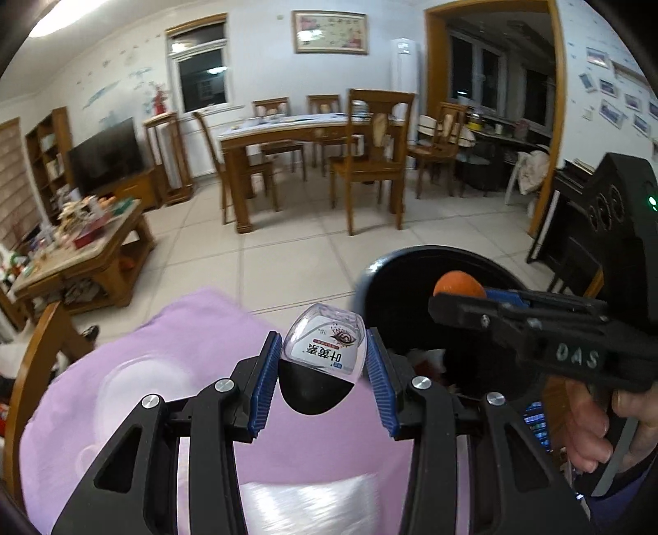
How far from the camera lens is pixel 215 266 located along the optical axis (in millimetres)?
1547

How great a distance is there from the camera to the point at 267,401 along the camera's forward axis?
8.0 centimetres

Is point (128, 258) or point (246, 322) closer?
point (246, 322)

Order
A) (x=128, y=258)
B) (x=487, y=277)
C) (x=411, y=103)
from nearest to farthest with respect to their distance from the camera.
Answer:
(x=487, y=277) → (x=411, y=103) → (x=128, y=258)

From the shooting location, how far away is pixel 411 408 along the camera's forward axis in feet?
0.218

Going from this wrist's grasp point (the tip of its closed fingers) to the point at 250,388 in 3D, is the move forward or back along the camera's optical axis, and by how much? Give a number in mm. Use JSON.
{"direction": "back", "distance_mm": 56}

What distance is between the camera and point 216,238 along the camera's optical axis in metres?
1.822

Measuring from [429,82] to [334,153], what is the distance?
5.595ft

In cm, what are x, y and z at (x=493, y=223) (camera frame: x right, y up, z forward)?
(154.4, 48.0, 191.0)

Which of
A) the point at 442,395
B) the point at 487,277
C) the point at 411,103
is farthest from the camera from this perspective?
the point at 411,103

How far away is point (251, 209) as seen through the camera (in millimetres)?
2166

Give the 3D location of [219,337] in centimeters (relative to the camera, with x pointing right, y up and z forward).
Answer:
(-11.6, -6.8, 26.2)

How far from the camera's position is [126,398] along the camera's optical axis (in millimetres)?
191

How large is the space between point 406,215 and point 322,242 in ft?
2.578

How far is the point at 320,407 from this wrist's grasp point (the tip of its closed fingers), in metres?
0.038

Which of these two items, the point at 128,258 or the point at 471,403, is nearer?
the point at 471,403

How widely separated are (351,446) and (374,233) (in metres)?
1.689

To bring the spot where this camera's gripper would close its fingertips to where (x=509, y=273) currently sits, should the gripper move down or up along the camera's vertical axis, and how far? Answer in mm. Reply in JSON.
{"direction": "up", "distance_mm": 39}

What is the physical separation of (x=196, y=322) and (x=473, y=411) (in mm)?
300

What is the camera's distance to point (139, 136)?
2123 mm

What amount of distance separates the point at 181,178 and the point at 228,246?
5.155 ft

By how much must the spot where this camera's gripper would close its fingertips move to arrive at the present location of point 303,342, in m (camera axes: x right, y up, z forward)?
(-0.009, 0.005, -0.017)

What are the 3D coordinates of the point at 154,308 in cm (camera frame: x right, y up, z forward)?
(-100.7, -19.2, 126.5)

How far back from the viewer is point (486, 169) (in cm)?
226.5

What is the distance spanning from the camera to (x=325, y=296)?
4.297ft

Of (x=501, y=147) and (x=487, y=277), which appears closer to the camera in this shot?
(x=487, y=277)

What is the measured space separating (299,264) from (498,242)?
5.079 feet
